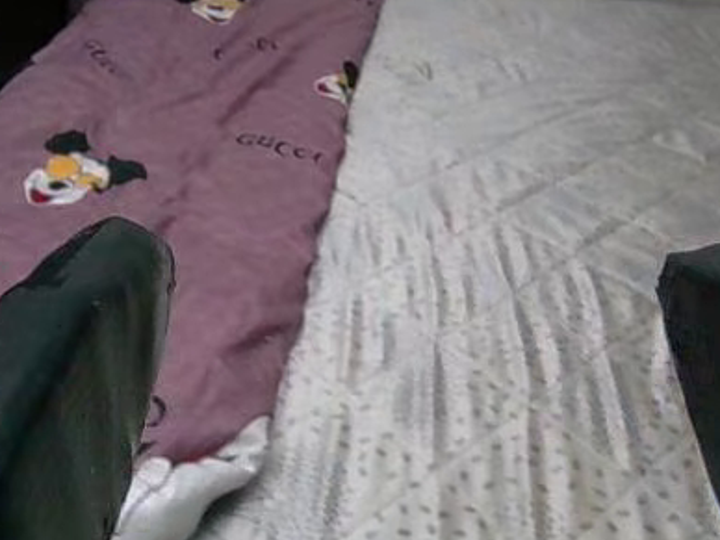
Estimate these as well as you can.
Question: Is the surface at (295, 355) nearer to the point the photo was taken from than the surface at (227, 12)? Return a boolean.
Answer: True

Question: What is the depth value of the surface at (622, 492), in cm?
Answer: About 52.2 cm.

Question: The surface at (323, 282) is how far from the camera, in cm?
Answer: About 67.7 cm.

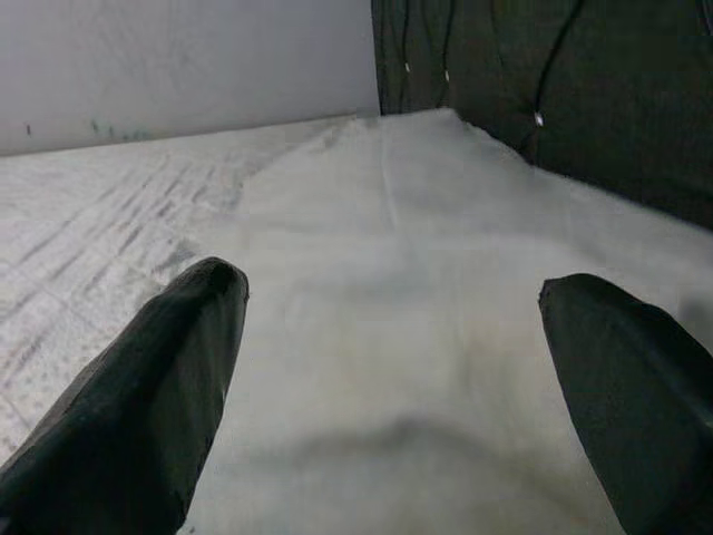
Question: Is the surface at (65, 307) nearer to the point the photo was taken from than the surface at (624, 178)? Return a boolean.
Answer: False

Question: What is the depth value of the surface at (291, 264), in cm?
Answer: About 25.6 cm.

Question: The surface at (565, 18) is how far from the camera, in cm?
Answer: About 33.4 cm.

